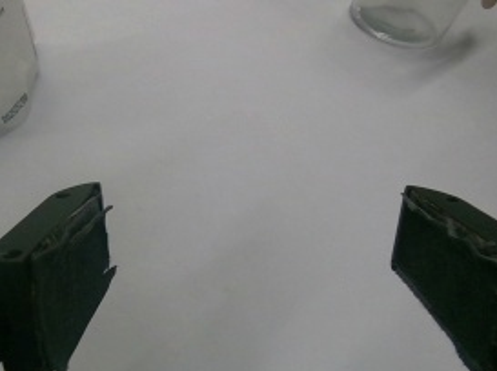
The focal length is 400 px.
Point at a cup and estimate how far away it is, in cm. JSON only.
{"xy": [408, 22], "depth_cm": 32.1}
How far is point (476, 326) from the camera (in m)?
0.08
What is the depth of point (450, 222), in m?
0.08
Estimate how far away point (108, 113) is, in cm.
22.5
